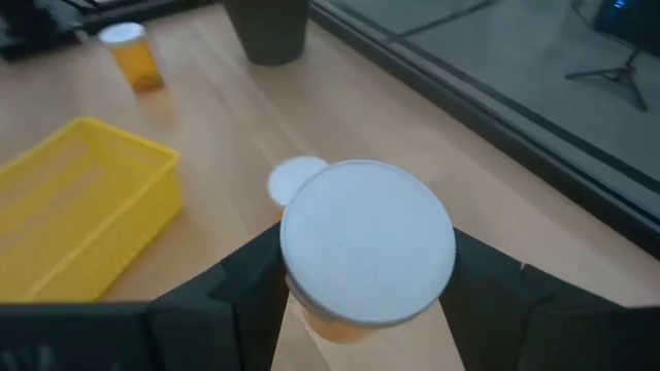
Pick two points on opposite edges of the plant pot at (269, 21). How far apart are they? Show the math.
True size ≈ 8.3 cm
Edges: (237, 32), (304, 32)
Apparent size = 304 − 237 = 67 px
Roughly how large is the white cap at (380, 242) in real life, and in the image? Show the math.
True size ≈ 4.5 cm
Edges: (281, 242), (454, 242)
Apparent size = 454 − 281 = 173 px
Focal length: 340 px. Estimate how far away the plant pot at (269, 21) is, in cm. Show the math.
Distance from the camera = focal length × true size ÷ apparent size = 340 × 8.3 ÷ 67 = 42.1 cm
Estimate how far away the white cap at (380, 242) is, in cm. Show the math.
Distance from the camera = focal length × true size ÷ apparent size = 340 × 4.5 ÷ 173 = 8.8 cm
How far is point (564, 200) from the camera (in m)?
0.29
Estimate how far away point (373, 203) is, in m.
0.09
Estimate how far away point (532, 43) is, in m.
2.02
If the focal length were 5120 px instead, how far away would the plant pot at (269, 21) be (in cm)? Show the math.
Distance from the camera = focal length × true size ÷ apparent size = 5120 × 8.3 ÷ 67 = 634.3 cm
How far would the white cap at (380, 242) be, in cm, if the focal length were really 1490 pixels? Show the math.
Distance from the camera = focal length × true size ÷ apparent size = 1490 × 4.5 ÷ 173 = 38.8 cm
